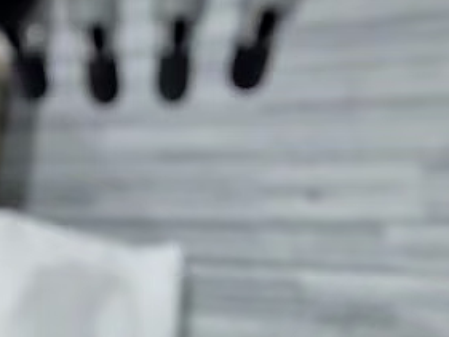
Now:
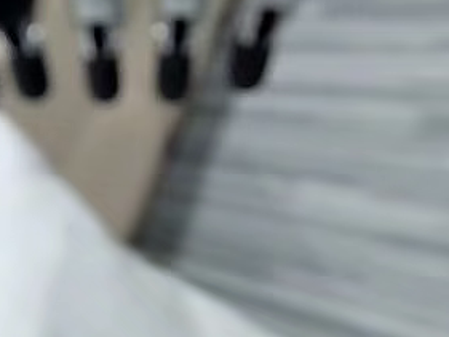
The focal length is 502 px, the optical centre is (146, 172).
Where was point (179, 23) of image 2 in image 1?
on the gripper
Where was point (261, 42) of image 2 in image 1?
on the gripper
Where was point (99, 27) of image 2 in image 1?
on the gripper
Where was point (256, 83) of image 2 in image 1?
on the gripper
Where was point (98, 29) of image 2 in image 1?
on the gripper
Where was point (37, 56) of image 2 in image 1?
on the gripper
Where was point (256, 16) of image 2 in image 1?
on the gripper
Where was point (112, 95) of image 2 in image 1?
on the gripper
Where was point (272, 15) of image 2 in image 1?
on the gripper
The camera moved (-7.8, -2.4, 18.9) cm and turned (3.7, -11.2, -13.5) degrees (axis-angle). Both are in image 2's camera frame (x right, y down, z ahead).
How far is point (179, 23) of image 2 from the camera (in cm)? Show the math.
In image 1: it moves with the camera, so can't triangulate
Estimated depth ≈ 16.1 cm
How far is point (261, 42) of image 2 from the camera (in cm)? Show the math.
In image 1: it moves with the camera, so can't triangulate
Estimated depth ≈ 15.3 cm
